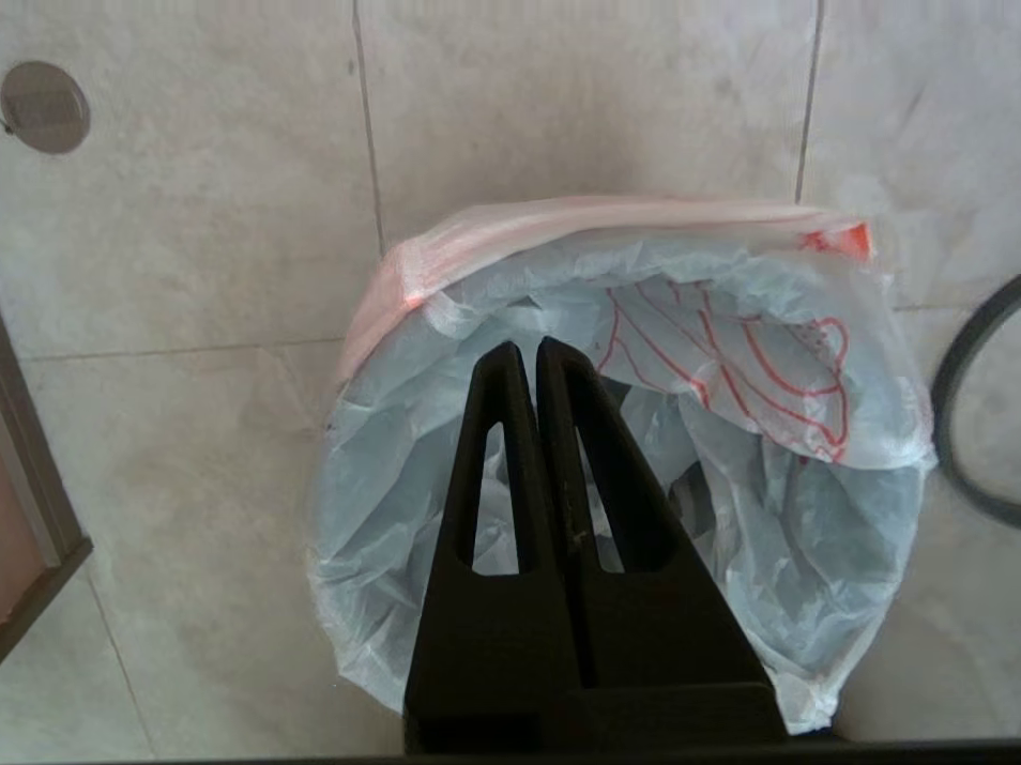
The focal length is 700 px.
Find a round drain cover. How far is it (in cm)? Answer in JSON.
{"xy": [47, 116], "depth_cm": 48.3}
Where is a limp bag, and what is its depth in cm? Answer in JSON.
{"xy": [717, 297], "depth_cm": 26.8}
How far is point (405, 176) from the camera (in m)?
0.50
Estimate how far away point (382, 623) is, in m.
0.32
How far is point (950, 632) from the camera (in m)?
0.66
